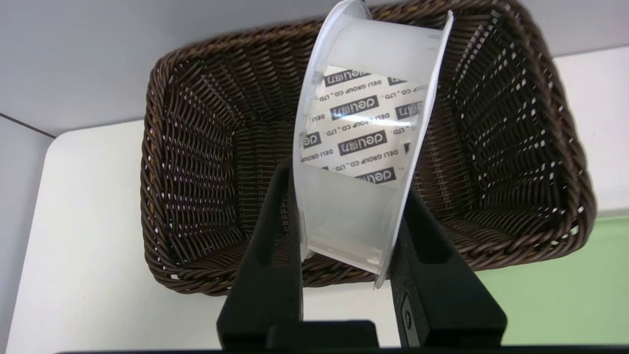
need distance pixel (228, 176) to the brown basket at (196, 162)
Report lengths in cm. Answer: about 4.4 centimetres
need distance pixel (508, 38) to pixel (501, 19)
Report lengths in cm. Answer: about 1.6 centimetres
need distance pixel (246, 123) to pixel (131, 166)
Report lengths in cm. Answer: about 15.2 centimetres
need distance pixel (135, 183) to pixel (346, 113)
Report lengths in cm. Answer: about 32.3 centimetres
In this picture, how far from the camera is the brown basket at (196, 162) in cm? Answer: about 28.2 centimetres
